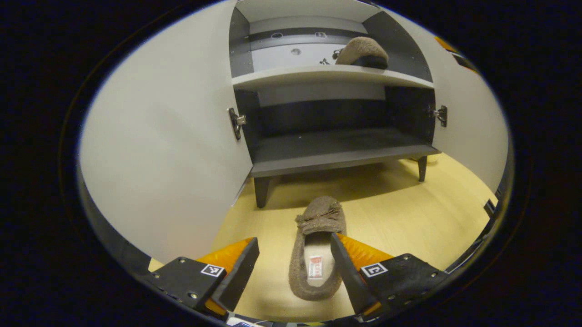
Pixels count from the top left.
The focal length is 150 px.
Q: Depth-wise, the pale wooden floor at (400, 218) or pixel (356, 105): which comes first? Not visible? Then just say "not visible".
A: pale wooden floor at (400, 218)
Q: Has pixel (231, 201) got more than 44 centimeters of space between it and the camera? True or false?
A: false
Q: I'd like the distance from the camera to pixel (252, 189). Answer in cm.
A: 42.1
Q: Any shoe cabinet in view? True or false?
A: true
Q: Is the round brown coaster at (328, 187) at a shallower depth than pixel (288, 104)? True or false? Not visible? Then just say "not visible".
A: not visible
